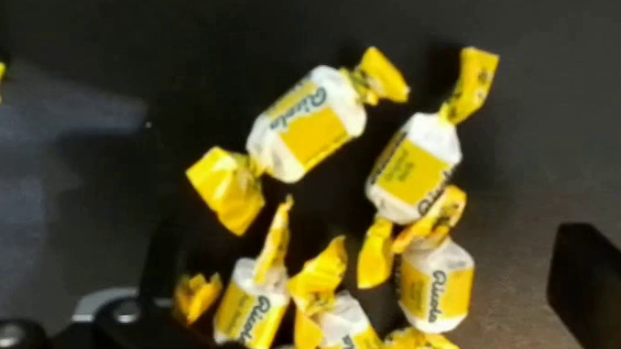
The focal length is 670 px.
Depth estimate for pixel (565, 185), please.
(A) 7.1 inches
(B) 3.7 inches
(A) 7.1 inches
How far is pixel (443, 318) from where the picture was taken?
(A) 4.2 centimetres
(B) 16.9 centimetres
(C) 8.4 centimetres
(B) 16.9 centimetres
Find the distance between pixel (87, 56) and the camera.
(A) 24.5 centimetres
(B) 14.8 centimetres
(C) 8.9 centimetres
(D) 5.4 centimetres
(B) 14.8 centimetres
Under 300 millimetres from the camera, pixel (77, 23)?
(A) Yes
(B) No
(A) Yes
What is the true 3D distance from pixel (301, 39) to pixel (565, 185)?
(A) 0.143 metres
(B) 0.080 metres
(B) 0.080 metres
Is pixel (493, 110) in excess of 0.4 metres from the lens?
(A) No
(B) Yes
(A) No
